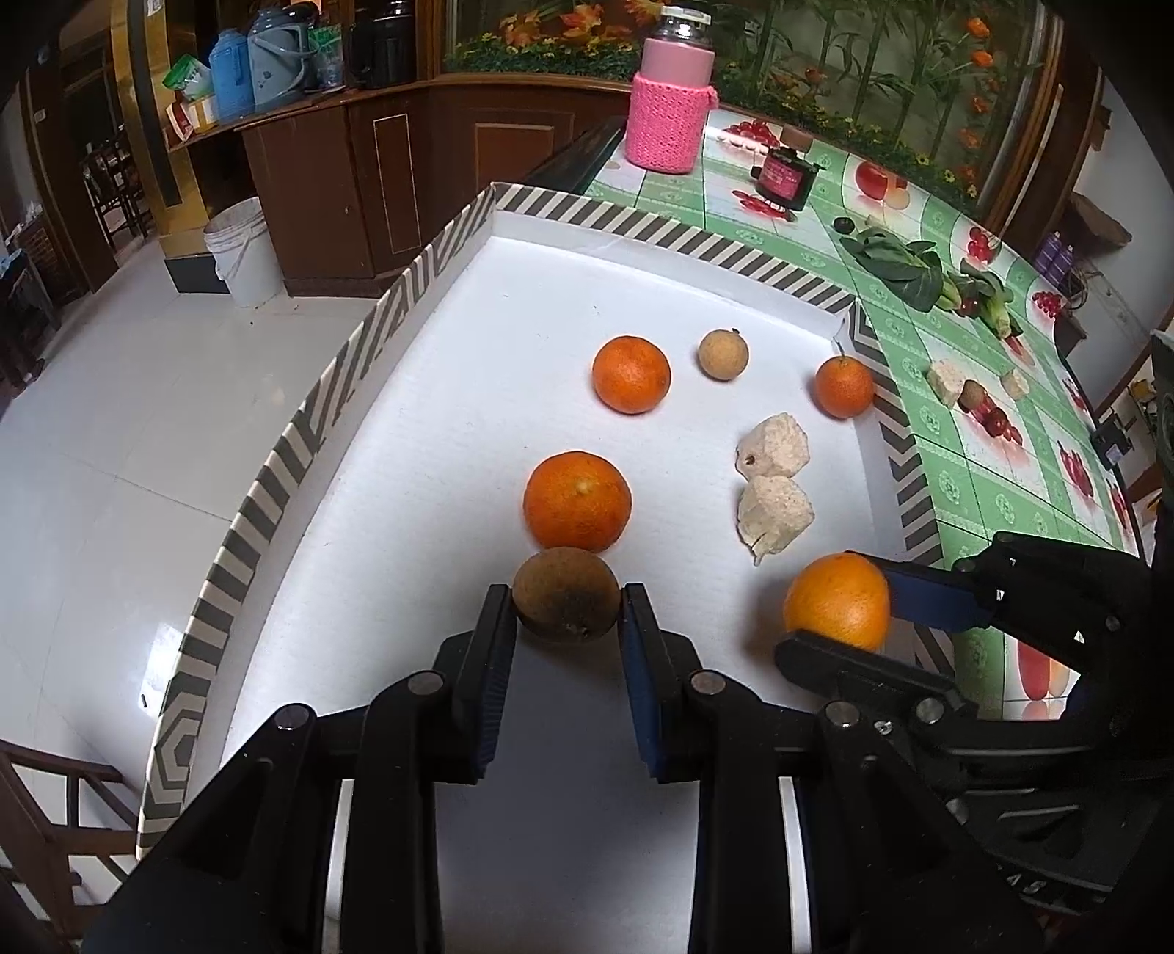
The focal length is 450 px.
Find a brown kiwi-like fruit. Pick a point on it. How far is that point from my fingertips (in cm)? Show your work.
Where the fingertips would meet: at (564, 599), depth ≈ 13.1 cm
Brown kiwi-like fruit: at (565, 593), depth ≈ 10.9 cm
Ahead = object depth - fingertip depth = 10.9 - 13.1 = -2.2 cm
Right of the fingertips ≈ 0.0 cm
Down from the fingertips ≈ -0.7 cm
Straight-line distance = sqrt(ahead^2 + right^2 + down^2) = sqrt((-2.2)^2 + 0.0^2 + (-0.7)^2) = 2.3 cm
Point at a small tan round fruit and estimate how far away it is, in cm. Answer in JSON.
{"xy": [723, 354], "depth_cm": 18.6}
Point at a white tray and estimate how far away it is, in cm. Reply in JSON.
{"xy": [412, 470], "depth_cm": 15.3}
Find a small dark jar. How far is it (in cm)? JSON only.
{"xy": [787, 175], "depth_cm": 34.4}
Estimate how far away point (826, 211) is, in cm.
39.9
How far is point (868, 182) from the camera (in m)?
0.41
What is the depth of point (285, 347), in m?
1.24
